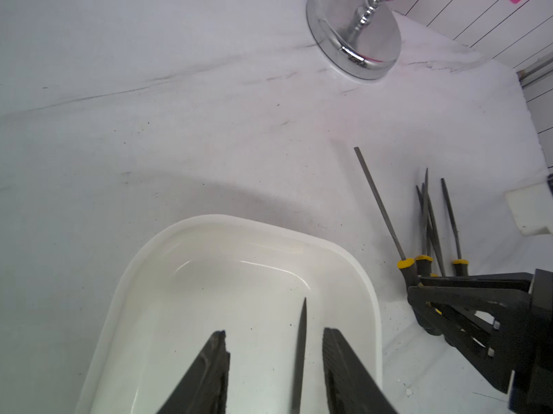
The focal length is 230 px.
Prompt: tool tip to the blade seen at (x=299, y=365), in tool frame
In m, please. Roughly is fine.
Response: right by 0.03 m, down by 0.11 m, forward by 0.06 m

